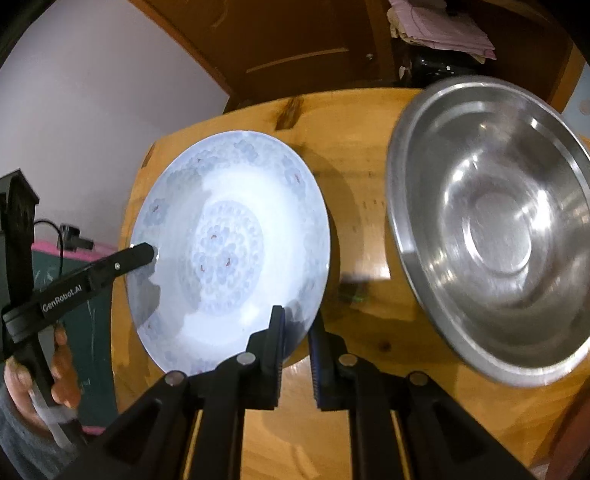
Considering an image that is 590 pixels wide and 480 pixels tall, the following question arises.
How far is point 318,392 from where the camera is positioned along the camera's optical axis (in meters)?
0.06

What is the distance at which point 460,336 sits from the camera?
6.0 centimetres

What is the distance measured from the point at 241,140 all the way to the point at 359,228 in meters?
0.10

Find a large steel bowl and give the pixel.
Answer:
(496, 227)

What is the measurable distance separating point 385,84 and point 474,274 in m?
1.17

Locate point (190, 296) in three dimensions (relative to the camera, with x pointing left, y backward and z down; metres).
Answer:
(0.081, -0.164, 0.043)

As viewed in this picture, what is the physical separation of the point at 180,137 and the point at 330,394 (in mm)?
287

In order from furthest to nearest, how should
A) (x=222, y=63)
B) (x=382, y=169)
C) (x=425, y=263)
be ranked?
(x=222, y=63), (x=382, y=169), (x=425, y=263)

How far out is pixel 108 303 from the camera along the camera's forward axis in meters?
0.41

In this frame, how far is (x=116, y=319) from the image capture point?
218mm

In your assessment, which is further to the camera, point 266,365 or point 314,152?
point 314,152

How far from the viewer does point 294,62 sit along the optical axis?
2.987 feet

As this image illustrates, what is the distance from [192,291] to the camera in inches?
6.49

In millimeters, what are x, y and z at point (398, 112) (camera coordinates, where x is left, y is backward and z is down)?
(-76, -141, -95)

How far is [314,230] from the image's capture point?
0.12 m

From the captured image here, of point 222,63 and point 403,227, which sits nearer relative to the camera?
point 403,227

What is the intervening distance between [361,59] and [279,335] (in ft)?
3.94

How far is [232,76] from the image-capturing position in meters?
1.03
